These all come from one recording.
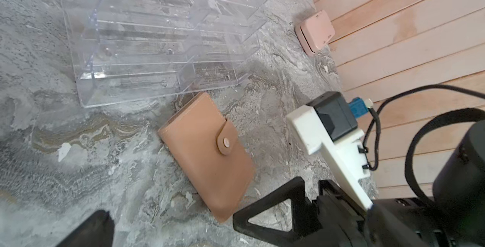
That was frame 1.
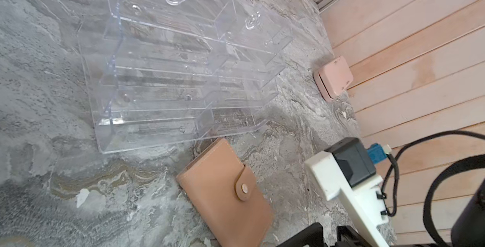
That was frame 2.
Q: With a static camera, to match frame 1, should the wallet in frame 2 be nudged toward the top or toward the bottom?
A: toward the top
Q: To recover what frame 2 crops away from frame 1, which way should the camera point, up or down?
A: down
